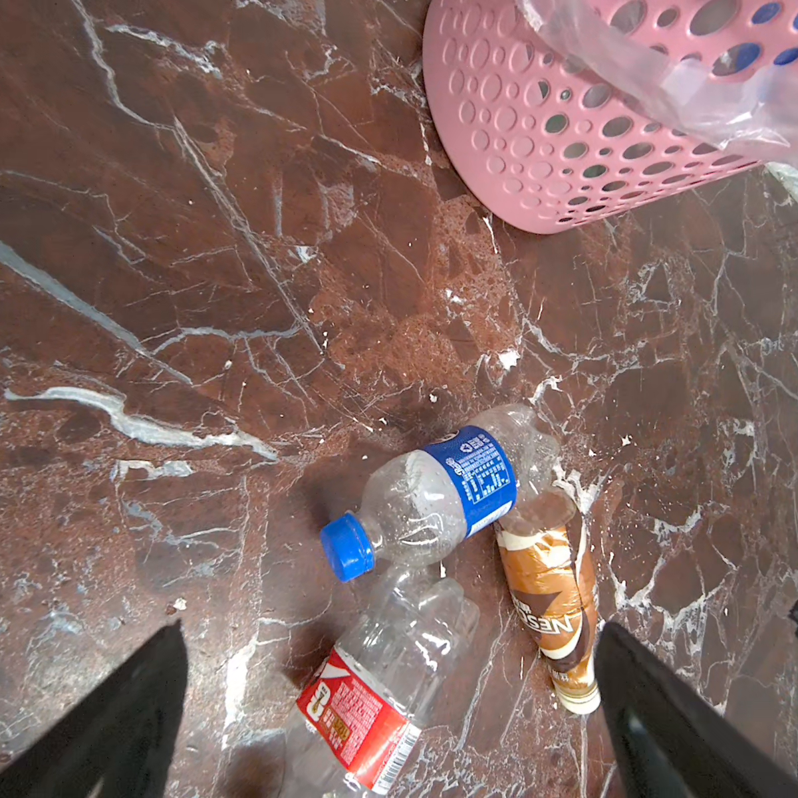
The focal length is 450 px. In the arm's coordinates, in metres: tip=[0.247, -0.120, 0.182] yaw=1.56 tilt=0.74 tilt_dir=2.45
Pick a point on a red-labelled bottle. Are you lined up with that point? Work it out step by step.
Red-labelled bottle: pixel (361, 711)
Spot straight below the gripper: (227, 524)
Error right in the picture ≈ 0.054 m
Error up in the picture ≈ -0.081 m
Picture right, in the arm's axes = (cos(yaw), sin(yaw)) = (cos(1.56), sin(1.56)) = (0.011, 1.000)
Picture up, in the arm's axes = (-sin(yaw), cos(yaw)) = (-1.000, 0.011)
Move = error right × picture right + error up × picture up = 0.054 × (0.011, 1.000) + (-0.081) × (-1.000, 0.011) = (0.082, 0.053) m
Goal = tip + move = (0.247, -0.120) + (0.082, 0.053) = (0.329, -0.067) m
Length of the move = √(0.082² + 0.053²) = 0.098 m
Lined up (within 0.02 m)? 0.098 ≥ 0.02, so no
